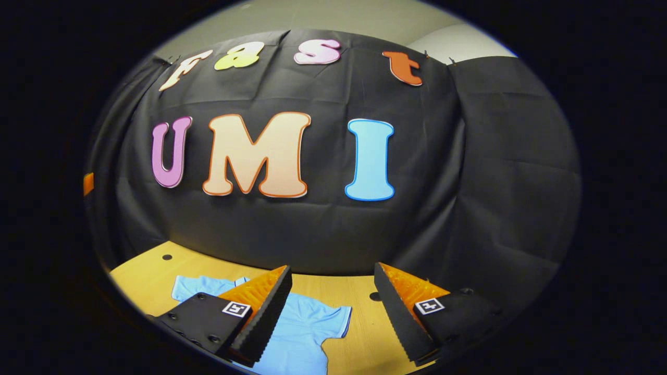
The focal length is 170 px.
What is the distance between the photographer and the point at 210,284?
1.102 ft

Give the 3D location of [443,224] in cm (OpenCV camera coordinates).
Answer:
(48.9, 16.9, 62.1)

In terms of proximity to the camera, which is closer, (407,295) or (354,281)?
(407,295)

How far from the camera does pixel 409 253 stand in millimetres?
615

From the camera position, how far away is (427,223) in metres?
0.607

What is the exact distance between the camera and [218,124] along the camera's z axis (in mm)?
410

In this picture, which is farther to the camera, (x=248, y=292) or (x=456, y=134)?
(x=456, y=134)

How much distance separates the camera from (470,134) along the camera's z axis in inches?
22.21

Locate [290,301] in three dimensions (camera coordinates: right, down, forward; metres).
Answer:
(-0.127, 0.363, 0.372)

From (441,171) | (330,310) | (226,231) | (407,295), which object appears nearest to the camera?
(407,295)

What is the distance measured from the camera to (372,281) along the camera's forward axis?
501mm

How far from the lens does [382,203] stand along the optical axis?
538mm

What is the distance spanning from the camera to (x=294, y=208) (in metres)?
0.493

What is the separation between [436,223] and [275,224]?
641 millimetres

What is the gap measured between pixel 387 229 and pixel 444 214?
1.007 ft

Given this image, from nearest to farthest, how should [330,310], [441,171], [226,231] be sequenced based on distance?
1. [330,310]
2. [226,231]
3. [441,171]

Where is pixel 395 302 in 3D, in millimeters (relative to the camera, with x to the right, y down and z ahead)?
(41, 85, 84)

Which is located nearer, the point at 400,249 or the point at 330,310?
the point at 330,310

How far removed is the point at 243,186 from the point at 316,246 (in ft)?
1.054

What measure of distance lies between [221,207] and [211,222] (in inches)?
3.54

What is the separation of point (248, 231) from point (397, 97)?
797 millimetres

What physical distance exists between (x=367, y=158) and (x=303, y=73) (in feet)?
1.480

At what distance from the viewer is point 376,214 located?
0.539 meters
